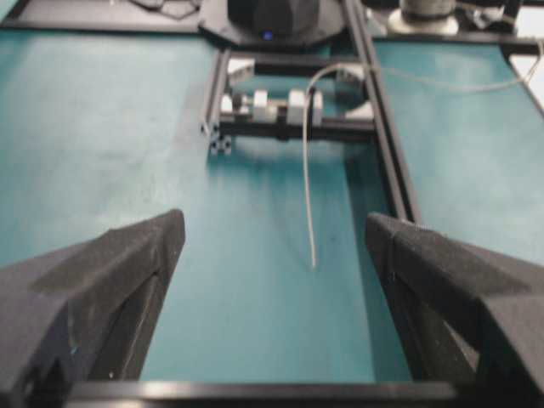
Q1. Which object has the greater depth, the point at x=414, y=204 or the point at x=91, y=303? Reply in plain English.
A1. Between the point at x=414, y=204 and the point at x=91, y=303, the greater distance from the camera belongs to the point at x=414, y=204.

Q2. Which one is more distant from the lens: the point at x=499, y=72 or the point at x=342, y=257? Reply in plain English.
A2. Measured from the camera, the farther of the point at x=499, y=72 and the point at x=342, y=257 is the point at x=499, y=72.

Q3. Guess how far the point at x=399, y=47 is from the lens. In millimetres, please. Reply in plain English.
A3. The range from the camera to the point at x=399, y=47 is 742 millimeters.

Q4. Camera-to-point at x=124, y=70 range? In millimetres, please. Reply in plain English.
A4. By my estimate, the point at x=124, y=70 is 668 millimeters from the camera.

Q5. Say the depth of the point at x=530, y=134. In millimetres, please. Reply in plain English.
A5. The z-distance from the camera to the point at x=530, y=134 is 589 millimeters.

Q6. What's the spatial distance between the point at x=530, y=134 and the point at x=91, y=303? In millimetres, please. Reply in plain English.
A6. Going straight from the point at x=530, y=134 to the point at x=91, y=303 covers 594 millimeters.

